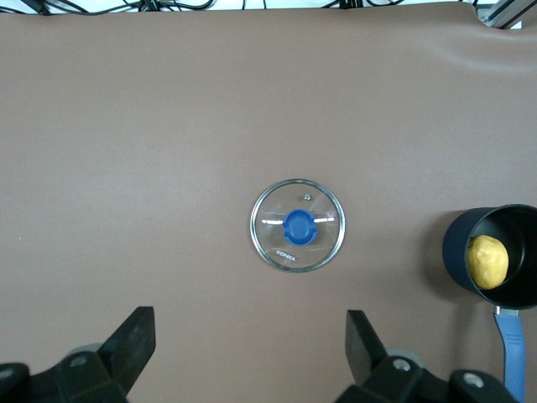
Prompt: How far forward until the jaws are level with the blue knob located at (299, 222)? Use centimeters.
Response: 39.0

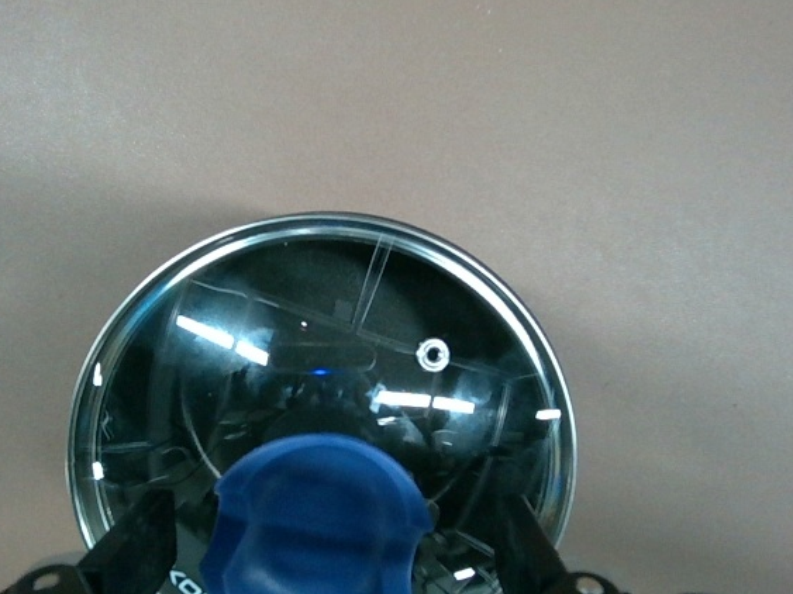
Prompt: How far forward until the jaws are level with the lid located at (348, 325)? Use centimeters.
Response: 5.5

